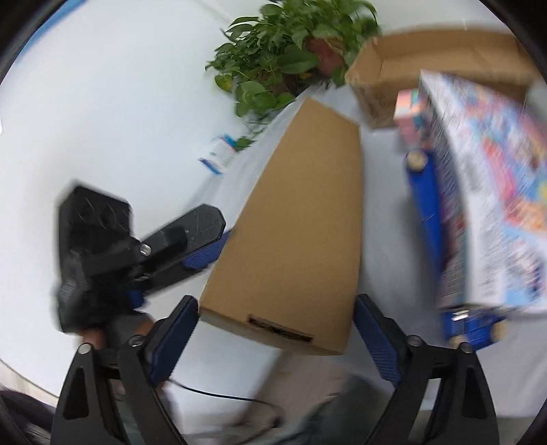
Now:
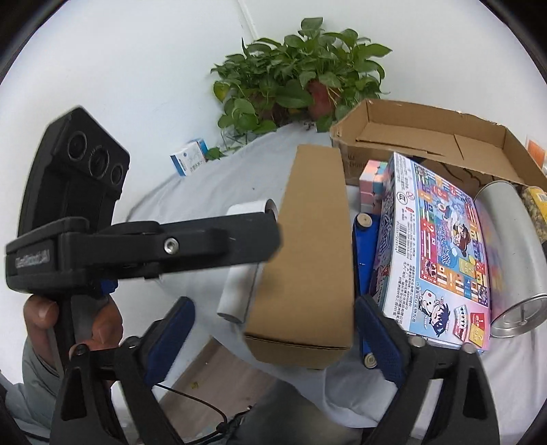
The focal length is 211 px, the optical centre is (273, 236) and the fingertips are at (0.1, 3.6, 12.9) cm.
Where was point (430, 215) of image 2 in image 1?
[490, 133]
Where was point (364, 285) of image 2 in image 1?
[435, 248]
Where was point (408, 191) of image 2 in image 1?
[454, 111]
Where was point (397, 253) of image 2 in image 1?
[469, 193]
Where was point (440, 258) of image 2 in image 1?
[519, 189]
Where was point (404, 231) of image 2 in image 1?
[469, 162]
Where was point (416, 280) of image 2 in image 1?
[501, 227]
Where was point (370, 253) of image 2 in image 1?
[434, 203]
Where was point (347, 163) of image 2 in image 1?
[375, 104]
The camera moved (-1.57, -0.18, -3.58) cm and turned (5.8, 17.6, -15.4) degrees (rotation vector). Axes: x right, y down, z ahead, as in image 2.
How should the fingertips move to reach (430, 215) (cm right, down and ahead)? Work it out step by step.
Match in image 1: (490, 133)
Lens distortion: too large to triangulate
Estimated depth ≈ 14.4 cm
Right of the camera ≈ 13.6 cm
Down from the camera ≈ -1.8 cm
From the fingertips = (right, down, depth) - fingertips = (13.6, -1.8, 14.4) - (0.1, 3.6, 12.9) = (13.5, -5.4, 1.5) cm
Would the fingertips close on that exact spot? no
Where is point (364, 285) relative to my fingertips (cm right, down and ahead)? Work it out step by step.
Match in image 1: (435, 248)
Lens distortion: too large to triangulate
Estimated depth ≈ 15.9 cm
Right of the camera ≈ 7.5 cm
Down from the camera ≈ 4.1 cm
From the fingertips = (right, down, depth) - fingertips = (7.5, 4.1, 15.9) - (0.1, 3.6, 12.9) = (7.4, 0.5, 3.0) cm
Would the fingertips close on that exact spot? no
